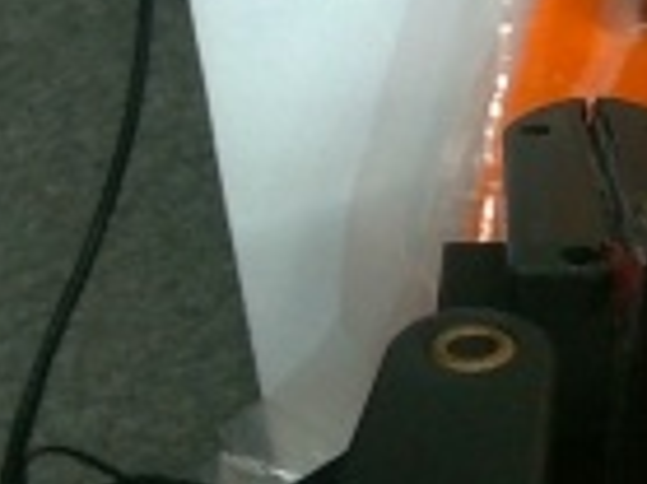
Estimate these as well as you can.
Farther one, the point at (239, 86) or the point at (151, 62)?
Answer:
the point at (151, 62)
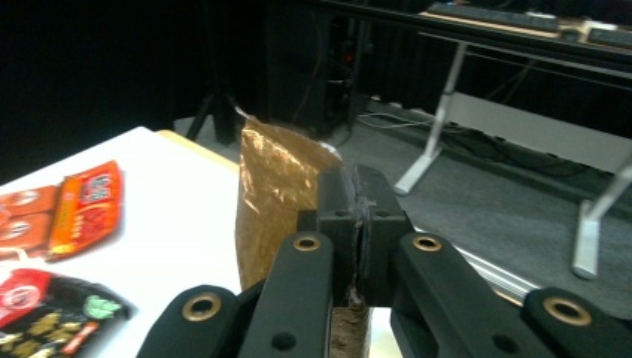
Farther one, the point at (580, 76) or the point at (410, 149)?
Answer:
the point at (410, 149)
